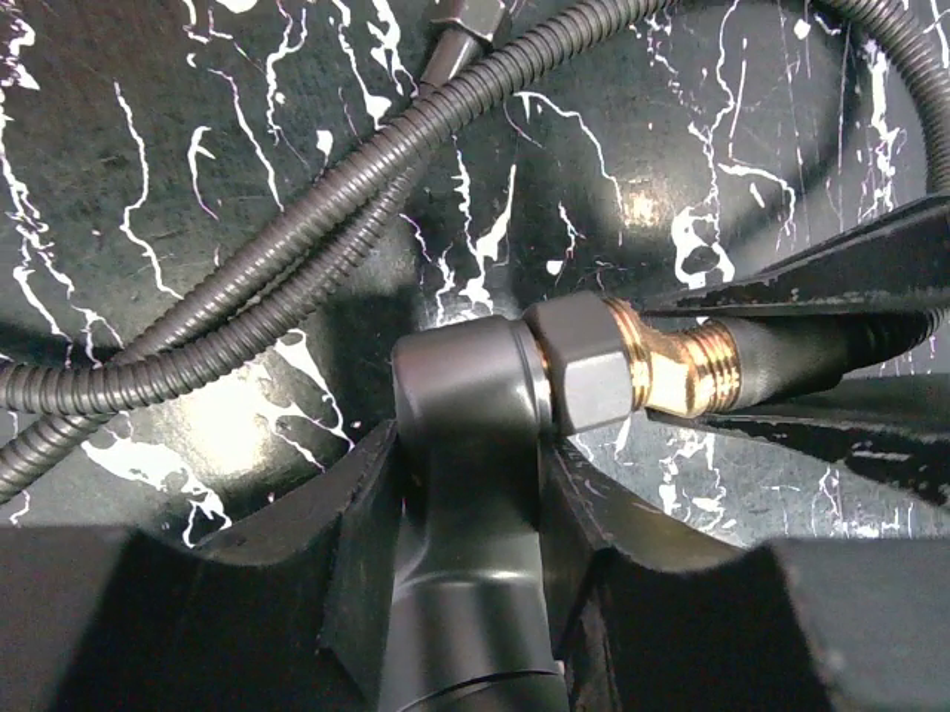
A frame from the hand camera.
What's the biggest dimension of the grey nut near (575, 330)? A rough figure will do.
=> about 3 centimetres
distance from camera to the thin black ribbed hose near (54, 436)? A rough figure will do.
=> about 17 centimetres
How much is the distance from the thin black ribbed hose near (54, 436) to the brass joint near (685, 371)? A rough figure will do.
=> about 18 centimetres
Would a ruler show the grey nut near (575, 330) as wider than 3 centimetres?
=> no
